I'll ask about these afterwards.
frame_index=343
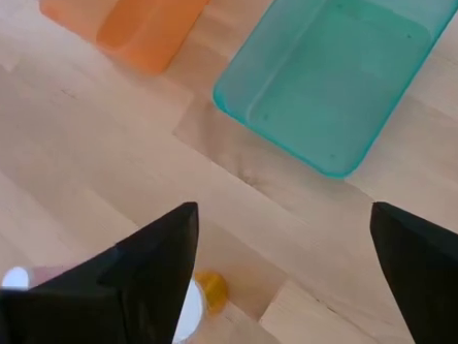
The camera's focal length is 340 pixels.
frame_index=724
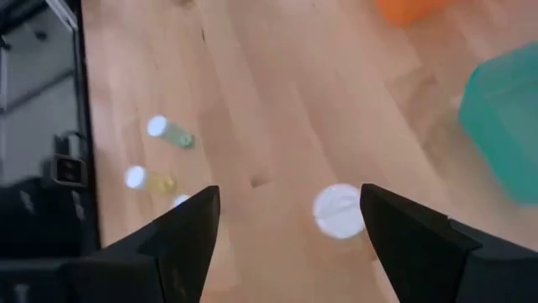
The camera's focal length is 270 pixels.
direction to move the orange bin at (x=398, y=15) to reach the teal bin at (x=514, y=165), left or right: right
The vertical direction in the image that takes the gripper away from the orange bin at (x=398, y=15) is down.
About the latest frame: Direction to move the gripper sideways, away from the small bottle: right.
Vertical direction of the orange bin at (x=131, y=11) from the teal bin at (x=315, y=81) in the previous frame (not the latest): up
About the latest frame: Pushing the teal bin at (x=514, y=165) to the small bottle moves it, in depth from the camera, farther
